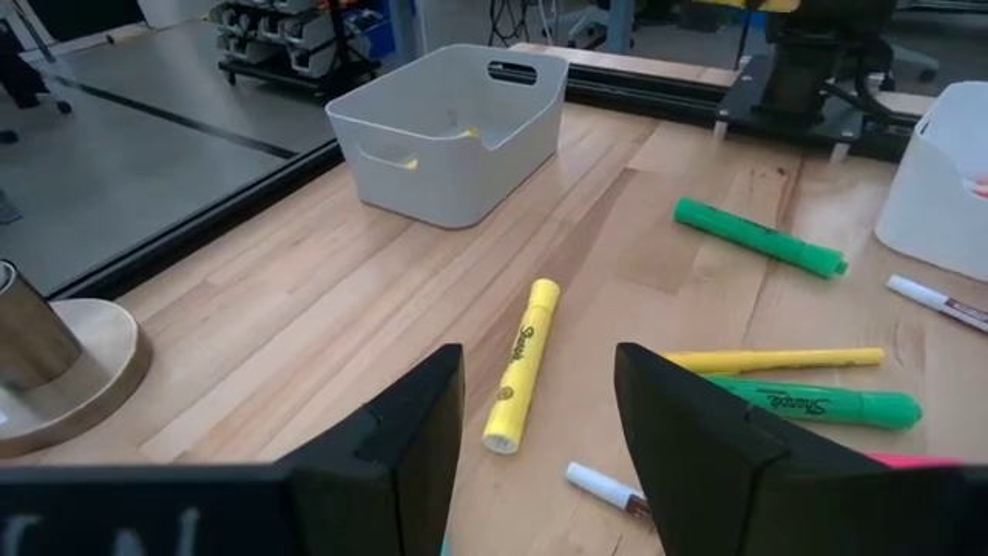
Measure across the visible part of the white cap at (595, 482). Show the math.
True span: about 3.0 cm
Opposite edges: (567, 468), (628, 499)
Span in pixels = sqrt((628 - 567)^2 + (499 - 468)^2) = 68 px
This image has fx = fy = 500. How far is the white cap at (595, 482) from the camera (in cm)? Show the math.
Depth = focal length * true span / span in pixels = 500 * 3.0 / 68 = 22.1 cm
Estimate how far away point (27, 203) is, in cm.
220.7
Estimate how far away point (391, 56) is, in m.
3.166
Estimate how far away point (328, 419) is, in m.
0.272
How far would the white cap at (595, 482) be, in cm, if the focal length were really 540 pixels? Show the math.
Depth = focal length * true span / span in pixels = 540 * 3.0 / 68 = 23.8 cm
